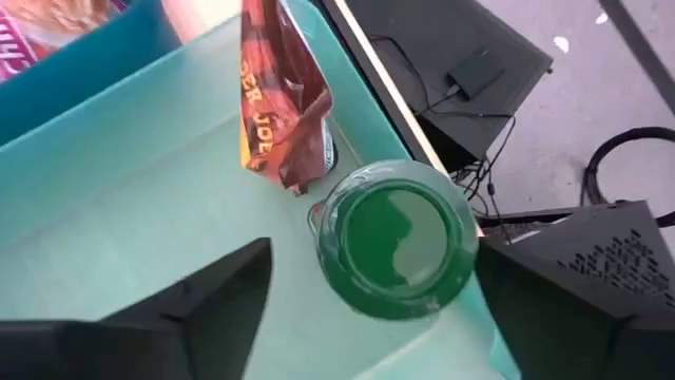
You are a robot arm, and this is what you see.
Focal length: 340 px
Report the depth value at the green cup.
Answer:
0.09 m
Report the depth value at the snack pouch.
Answer:
0.09 m
To center the gripper on the snack pouch, go left or right?
Answer:
Left
